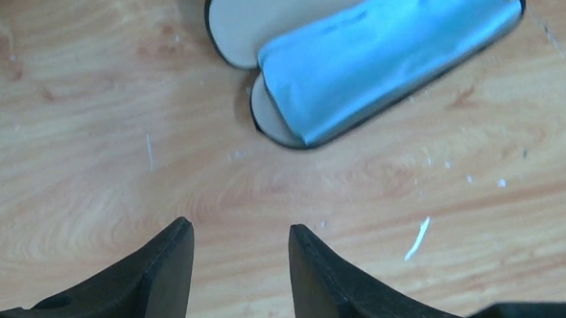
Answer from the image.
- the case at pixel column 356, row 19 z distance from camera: 9.3 inches
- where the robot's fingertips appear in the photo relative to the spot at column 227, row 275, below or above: Above
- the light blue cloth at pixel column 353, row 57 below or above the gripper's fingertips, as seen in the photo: Above
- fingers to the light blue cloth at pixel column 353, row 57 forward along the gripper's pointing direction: 5.0 inches
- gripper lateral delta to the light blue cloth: 2.5 inches to the right
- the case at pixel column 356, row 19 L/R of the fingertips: Right
